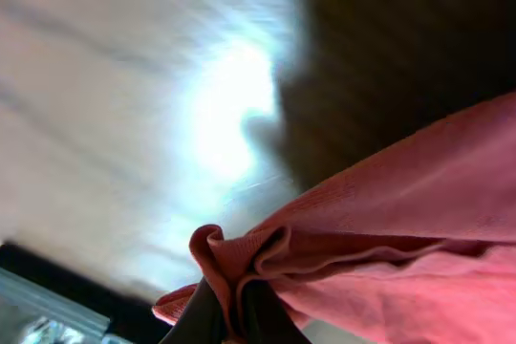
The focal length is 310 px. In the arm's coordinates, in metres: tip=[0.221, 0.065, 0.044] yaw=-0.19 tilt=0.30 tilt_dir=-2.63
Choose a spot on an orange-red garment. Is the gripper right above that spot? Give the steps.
Orange-red garment: pixel (395, 256)
Where the gripper would land: (261, 172)
Error right in the picture ≈ 0.063 m
Error up in the picture ≈ -0.027 m
Picture right, in the arm's axes = (cos(yaw), sin(yaw)) = (cos(-0.19), sin(-0.19)) = (0.982, -0.189)
Picture up, in the arm's axes = (-sin(yaw), cos(yaw)) = (0.189, 0.982)
Move = error right · picture right + error up · picture up = 0.063 · (0.982, -0.189) + (-0.027) · (0.189, 0.982) = (0.057, -0.038) m
New position = tip + move = (0.221, 0.065) + (0.057, -0.038) = (0.278, 0.027) m
Length of the move = √(0.057² + (-0.038)²) = 0.069 m
Lined up (within 0.02 m)? 0.069 ≥ 0.02, so no
